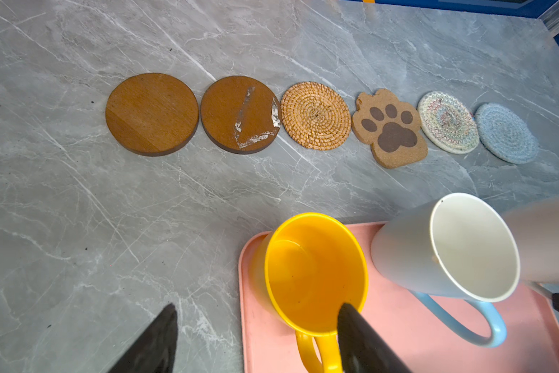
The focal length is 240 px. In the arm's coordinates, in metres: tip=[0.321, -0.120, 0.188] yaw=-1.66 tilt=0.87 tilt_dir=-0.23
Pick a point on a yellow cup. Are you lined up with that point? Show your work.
Yellow cup: pixel (307, 269)
Spot straight below the gripper: (227, 300)
Error right in the image ≈ 0.085 m
Error up in the image ≈ 0.029 m
Image right, in the arm's axes = (cos(yaw), sin(yaw)) = (cos(-1.66), sin(-1.66)) = (-0.089, -0.996)
Image up, in the arm's axes = (-sin(yaw), cos(yaw)) = (0.996, -0.089)
Move = error right × image right + error up × image up = 0.085 × (-0.089, -0.996) + 0.029 × (0.996, -0.089) = (0.021, -0.087) m
Goal = tip + move = (0.321, -0.120) + (0.021, -0.087) = (0.342, -0.207) m
Distance to move = √(0.021² + (-0.087)²) = 0.089 m
Lined up (within 0.02 m)? 0.089 ≥ 0.02, so no
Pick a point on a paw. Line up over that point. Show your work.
Paw: pixel (386, 121)
Spot straight below the gripper: (227, 300)
Error right in the image ≈ 0.225 m
Error up in the image ≈ 0.226 m
Image right, in the arm's axes = (cos(yaw), sin(yaw)) = (cos(-1.66), sin(-1.66)) = (-0.089, -0.996)
Image up, in the arm's axes = (-sin(yaw), cos(yaw)) = (0.996, -0.089)
Move = error right × image right + error up × image up = 0.225 × (-0.089, -0.996) + 0.226 × (0.996, -0.089) = (0.205, -0.244) m
Goal = tip + move = (0.321, -0.120) + (0.205, -0.244) = (0.526, -0.364) m
Distance to move = √(0.205² + (-0.244)²) = 0.319 m
Already lined up (within 0.02 m)? 0.319 ≥ 0.02, so no
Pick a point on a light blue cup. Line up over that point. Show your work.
Light blue cup: pixel (457, 242)
Spot straight below the gripper: (227, 300)
Error right in the image ≈ 0.226 m
Error up in the image ≈ 0.050 m
Image right, in the arm's axes = (cos(yaw), sin(yaw)) = (cos(-1.66), sin(-1.66)) = (-0.089, -0.996)
Image up, in the arm's axes = (-sin(yaw), cos(yaw)) = (0.996, -0.089)
Move = error right × image right + error up × image up = 0.226 × (-0.089, -0.996) + 0.050 × (0.996, -0.089) = (0.030, -0.230) m
Goal = tip + move = (0.321, -0.120) + (0.030, -0.230) = (0.351, -0.350) m
Distance to move = √(0.030² + (-0.230)²) = 0.232 m
Already lined up (within 0.02 m)? 0.232 ≥ 0.02, so no
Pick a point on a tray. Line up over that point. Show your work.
Tray: pixel (465, 371)
Spot straight below the gripper: (227, 300)
Error right in the image ≈ 0.263 m
Error up in the image ≈ -0.069 m
Image right, in the arm's axes = (cos(yaw), sin(yaw)) = (cos(-1.66), sin(-1.66)) = (-0.089, -0.996)
Image up, in the arm's axes = (-sin(yaw), cos(yaw)) = (0.996, -0.089)
Move = error right × image right + error up × image up = 0.263 × (-0.089, -0.996) + (-0.069) × (0.996, -0.089) = (-0.092, -0.256) m
Goal = tip + move = (0.321, -0.120) + (-0.092, -0.256) = (0.229, -0.376) m
Distance to move = √((-0.092)² + (-0.256)²) = 0.272 m
Already lined up (within 0.02 m)? 0.272 ≥ 0.02, so no
